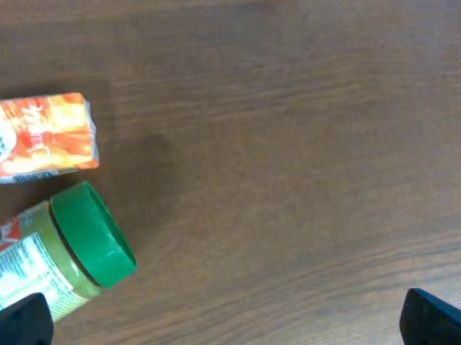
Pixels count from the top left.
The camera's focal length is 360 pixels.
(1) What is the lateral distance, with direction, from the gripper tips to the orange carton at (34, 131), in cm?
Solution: Left: 13.0cm
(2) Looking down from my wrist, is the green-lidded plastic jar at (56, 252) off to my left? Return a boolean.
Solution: True
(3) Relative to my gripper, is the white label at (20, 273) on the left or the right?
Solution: Left
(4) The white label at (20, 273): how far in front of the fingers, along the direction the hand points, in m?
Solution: 0.075m
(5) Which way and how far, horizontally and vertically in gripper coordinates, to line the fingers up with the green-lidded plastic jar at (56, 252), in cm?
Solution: Left: 9.2cm / down: 4.4cm
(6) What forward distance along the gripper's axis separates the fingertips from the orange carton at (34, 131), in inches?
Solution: 6.3in
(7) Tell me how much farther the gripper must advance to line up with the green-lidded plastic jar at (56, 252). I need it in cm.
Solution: 8.4cm
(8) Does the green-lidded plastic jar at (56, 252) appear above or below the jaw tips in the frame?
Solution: Above
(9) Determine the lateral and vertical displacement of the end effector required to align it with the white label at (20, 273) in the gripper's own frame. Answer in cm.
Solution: Left: 10.8cm / down: 5.0cm
